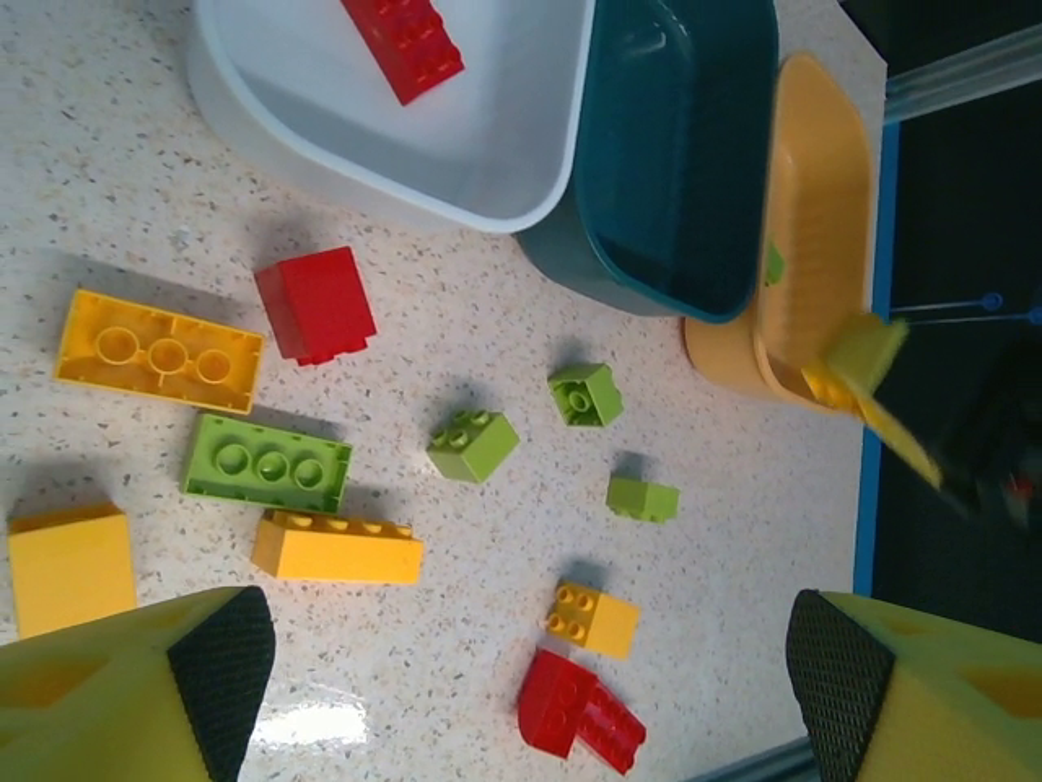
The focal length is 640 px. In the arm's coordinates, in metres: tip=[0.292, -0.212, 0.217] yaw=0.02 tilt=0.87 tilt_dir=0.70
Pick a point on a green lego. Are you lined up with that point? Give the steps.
Green lego: pixel (240, 460)
Where the gripper would land if lowered vertically: (187, 492)
Gap right in the image ≈ 0.020 m
Gap up in the image ≈ 0.011 m
Image right, in the arm's axes = (cos(yaw), sin(yaw)) = (cos(0.02), sin(0.02)) = (1.000, 0.020)
Image up, in the arm's axes = (-sin(yaw), cos(yaw)) = (-0.020, 1.000)
Move = gap right * image right + gap up * image up = 0.020 * (1.000, 0.020) + 0.011 * (-0.020, 1.000) = (0.020, 0.011) m
Target = tip + move = (0.292, -0.212) + (0.020, 0.011) = (0.312, -0.201) m
Distance to move = sqrt(0.020^2 + 0.011^2) = 0.023 m
Lined up (within 0.02 m)? 0.023 >= 0.02, so no
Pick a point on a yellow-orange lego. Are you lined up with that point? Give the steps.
Yellow-orange lego: pixel (595, 619)
Where the gripper would land if lowered vertically: (187, 492)
Gap right in the image ≈ 0.202 m
Gap up in the image ≈ -0.085 m
Image right, in the arm's axes = (cos(yaw), sin(yaw)) = (cos(0.02), sin(0.02)) = (1.000, 0.020)
Image up, in the arm's axes = (-sin(yaw), cos(yaw)) = (-0.020, 1.000)
Move = gap right * image right + gap up * image up = 0.202 * (1.000, 0.020) + (-0.085) * (-0.020, 1.000) = (0.204, -0.081) m
Target = tip + move = (0.292, -0.212) + (0.204, -0.081) = (0.496, -0.293) m
Distance to move = sqrt(0.204^2 + (-0.081)^2) = 0.219 m
Lined up (within 0.02 m)? 0.219 >= 0.02, so no
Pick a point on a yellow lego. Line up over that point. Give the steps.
Yellow lego: pixel (124, 346)
Where the gripper would land if lowered vertically: (187, 492)
Gap right in the image ≈ -0.023 m
Gap up in the image ≈ 0.053 m
Image right, in the arm's axes = (cos(yaw), sin(yaw)) = (cos(0.02), sin(0.02)) = (1.000, 0.020)
Image up, in the arm's axes = (-sin(yaw), cos(yaw)) = (-0.020, 1.000)
Move = gap right * image right + gap up * image up = -0.023 * (1.000, 0.020) + 0.053 * (-0.020, 1.000) = (-0.024, 0.053) m
Target = tip + move = (0.292, -0.212) + (-0.024, 0.053) = (0.268, -0.159) m
Distance to move = sqrt((-0.024)^2 + 0.053^2) = 0.058 m
Lined up before the move (within 0.02 m)? 0.058 >= 0.02, so no
